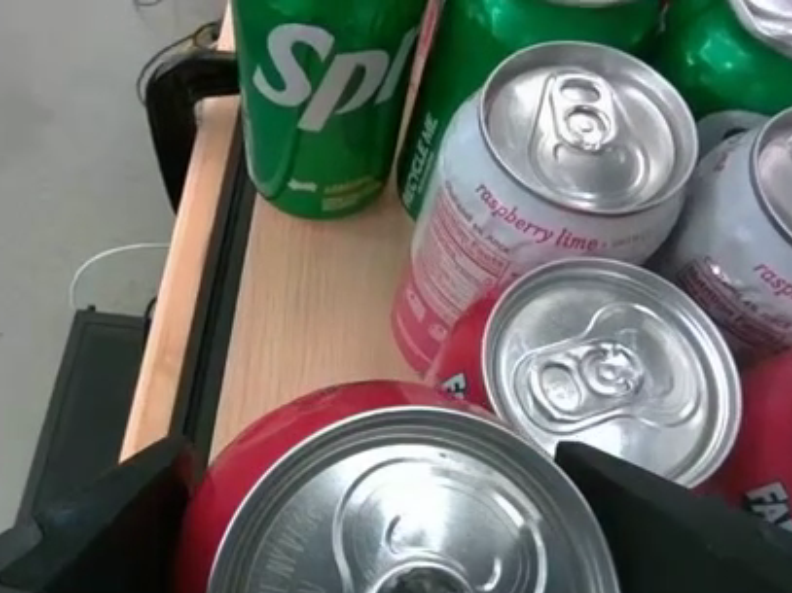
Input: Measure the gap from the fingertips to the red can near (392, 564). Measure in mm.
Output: About 33 mm
